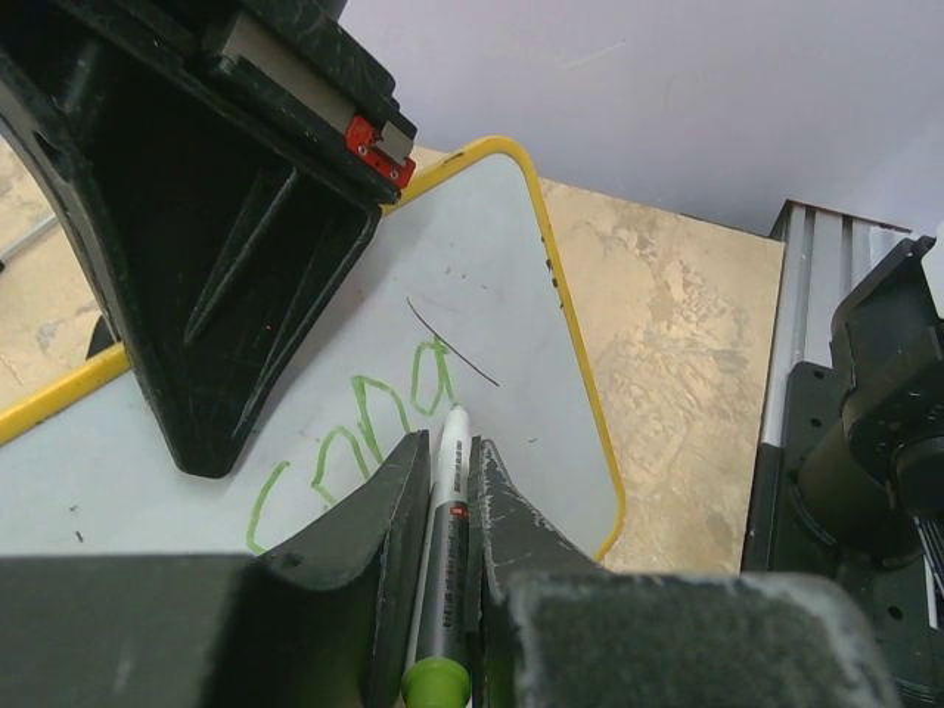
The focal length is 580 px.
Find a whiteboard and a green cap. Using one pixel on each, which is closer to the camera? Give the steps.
Whiteboard: pixel (93, 483), depth ≈ 13.0 cm
Green cap: pixel (437, 682), depth ≈ 8.4 cm
Depths: 8.4 < 13.0
Closer to the camera: green cap
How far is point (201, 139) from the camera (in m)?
0.12
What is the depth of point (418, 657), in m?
0.09
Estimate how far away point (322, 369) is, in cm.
16.6
